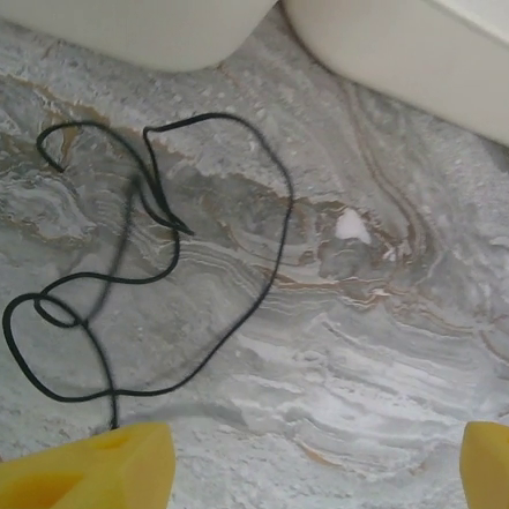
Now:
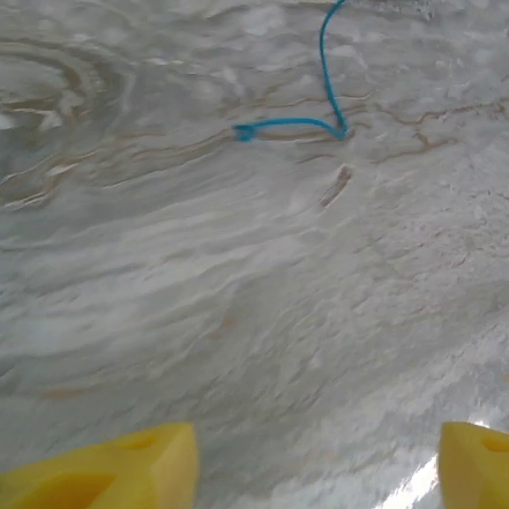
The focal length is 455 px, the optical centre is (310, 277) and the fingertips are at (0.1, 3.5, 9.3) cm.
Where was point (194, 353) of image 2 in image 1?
[397, 478]
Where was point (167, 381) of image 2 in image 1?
[375, 488]
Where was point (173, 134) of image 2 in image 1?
[446, 311]
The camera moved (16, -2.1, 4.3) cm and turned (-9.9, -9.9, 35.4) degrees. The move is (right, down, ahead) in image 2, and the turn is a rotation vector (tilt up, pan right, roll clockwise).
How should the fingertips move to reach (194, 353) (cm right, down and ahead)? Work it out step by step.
In image 1: (397, 478)
Lens distortion: small
Corrected for the turn = (397, 478) rotated by (9.9, 9.9, -35.4) degrees = (553, 293)
Parallax in x = 553 - 194 = 359 px
Pixels from centre = 553 - 310 = 243 px
Depth = (focal length * move right - pixels from centre * move ahead) / parallax = (455 * 16 - 243 * 4.3) / 359 = (7280 - 1044.9) / 359 = 6235.1 / 359 = 17.4 cm
Right of the camera = (x - centre x) * depth / focal length = (194 - 310) * 17.4 / 455 = -4.4 cm
Down from the camera = (y - centre y) * depth / focal length = (353 - 277) * 17.4 / 455 = 2.9 cm
Offset = (right, down, depth) - fingertips = (-4.4, 2.9, 17.4) - (0.1, 3.5, 9.3) = (-4.5, -0.6, 8.1) cm
Would closing now pinch that exact spot? no
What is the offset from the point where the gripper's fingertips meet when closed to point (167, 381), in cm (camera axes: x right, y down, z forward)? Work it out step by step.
In image 1: (375, 488)
Lens distortion: small
Corrected for the turn = (375, 488) rotated by (9.9, 9.9, -35.4) degrees = (538, 314)
Parallax in x = 538 - 167 = 371 px
Pixels from centre = 538 - 310 = 228 px
Depth = (focal length * move right - pixels from centre * move ahead) / parallax = (455 * 16 - 228 * 4.3) / 371 = (7280 - 980.4) / 371 = 6299.6 / 371 = 17.0 cm
Right of the camera = (x - centre x) * depth / focal length = (167 - 310) * 17.0 / 455 = -5.3 cm
Down from the camera = (y - centre y) * depth / focal length = (381 - 277) * 17.0 / 455 = 3.9 cm
Offset = (right, down, depth) - fingertips = (-5.3, 3.9, 17.0) - (0.1, 3.5, 9.3) = (-5.4, 0.4, 7.7) cm
Would closing now pinch that exact spot? no
